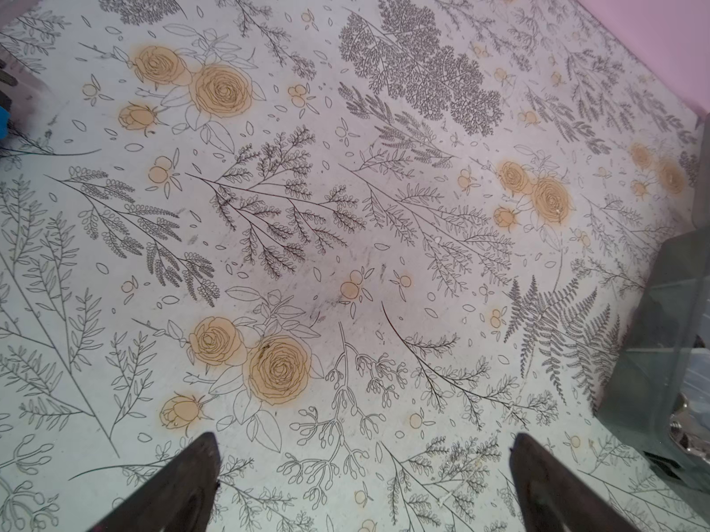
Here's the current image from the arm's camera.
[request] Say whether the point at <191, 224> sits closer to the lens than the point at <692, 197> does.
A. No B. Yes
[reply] B
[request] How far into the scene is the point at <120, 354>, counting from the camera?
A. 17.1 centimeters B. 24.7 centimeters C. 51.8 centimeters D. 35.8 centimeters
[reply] A
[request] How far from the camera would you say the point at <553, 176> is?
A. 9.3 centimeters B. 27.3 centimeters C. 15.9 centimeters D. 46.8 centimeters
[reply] B
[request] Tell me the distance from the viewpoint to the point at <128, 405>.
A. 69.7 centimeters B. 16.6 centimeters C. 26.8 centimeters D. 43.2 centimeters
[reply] B
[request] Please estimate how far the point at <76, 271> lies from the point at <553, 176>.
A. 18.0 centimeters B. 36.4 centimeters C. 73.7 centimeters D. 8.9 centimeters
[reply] B
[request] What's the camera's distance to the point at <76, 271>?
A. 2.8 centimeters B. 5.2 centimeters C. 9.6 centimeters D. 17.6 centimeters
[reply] D
